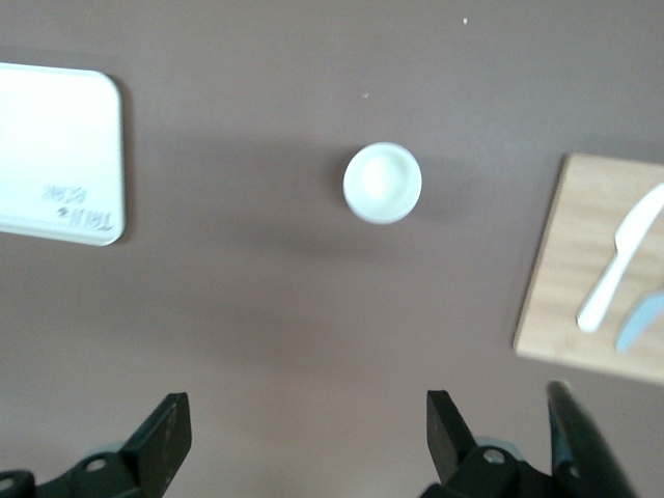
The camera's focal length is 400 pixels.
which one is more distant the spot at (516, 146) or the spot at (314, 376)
the spot at (314, 376)
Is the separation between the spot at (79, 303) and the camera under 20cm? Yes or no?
no
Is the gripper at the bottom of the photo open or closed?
It is open, with a wide gap between its black jaws.
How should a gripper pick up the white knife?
Grip it by the handle and keep clear of the blade.
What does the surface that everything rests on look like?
It is a plain, smooth, grey-brown surface.
